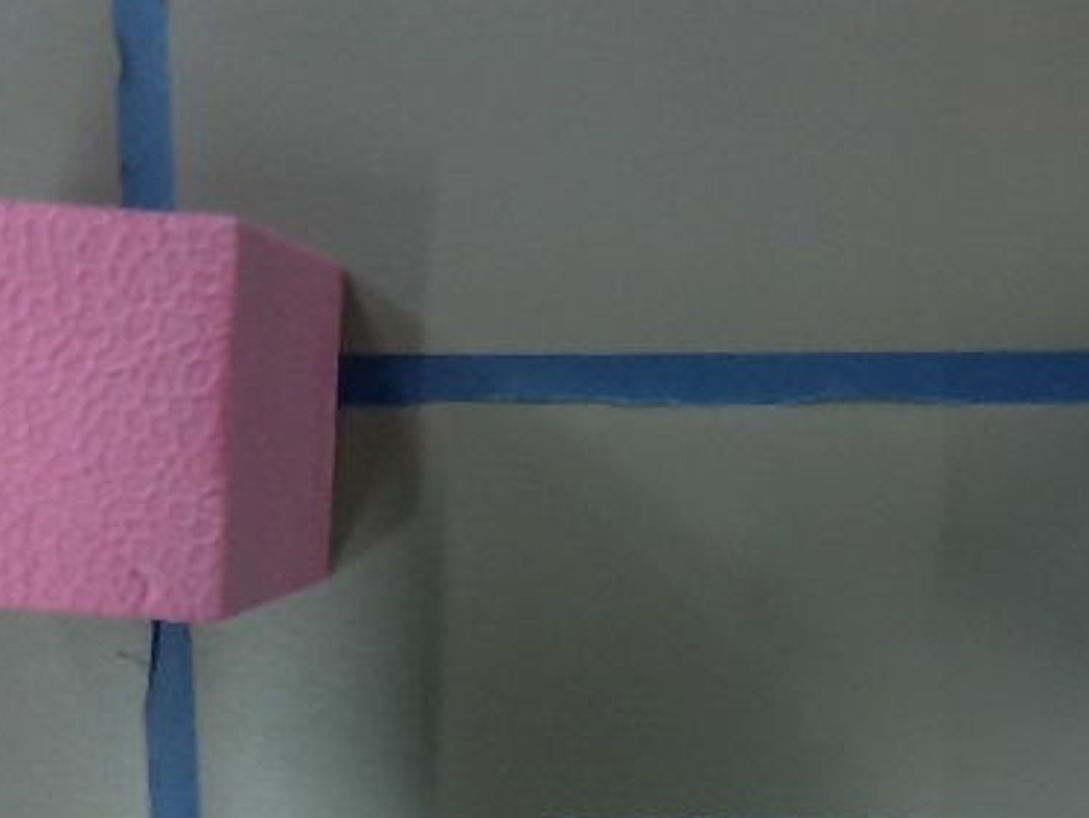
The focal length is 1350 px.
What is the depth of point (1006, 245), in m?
0.26
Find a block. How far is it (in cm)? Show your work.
Pixel: (88, 394)
Endpoints: (67, 610), (92, 209)
Apparent span = √((92 - 67)² + (610 - 209)²) = 402 px
True span ≈ 5.9 cm
Distance from the camera = focal length · true span / apparent span = 1350 · 5.9 / 402 = 19.8 cm
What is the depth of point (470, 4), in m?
0.25
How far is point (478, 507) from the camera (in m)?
0.26
